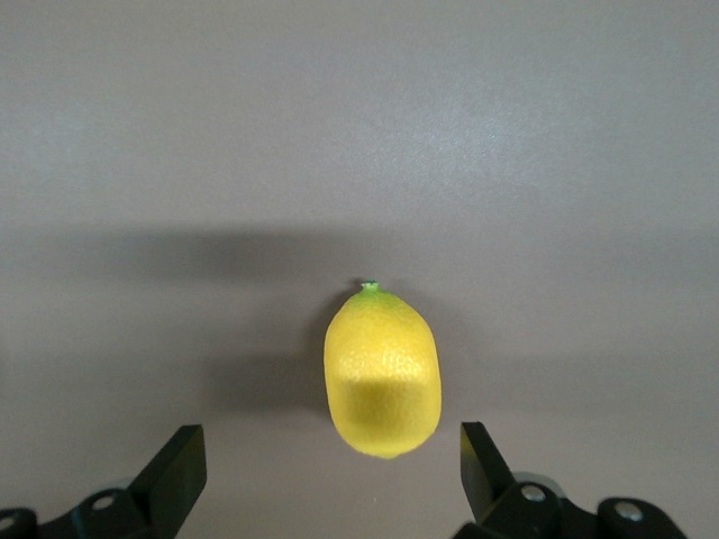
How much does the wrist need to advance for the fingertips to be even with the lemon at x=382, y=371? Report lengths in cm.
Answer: 3.2 cm
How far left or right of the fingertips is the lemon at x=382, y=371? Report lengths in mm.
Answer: 20 mm to the right
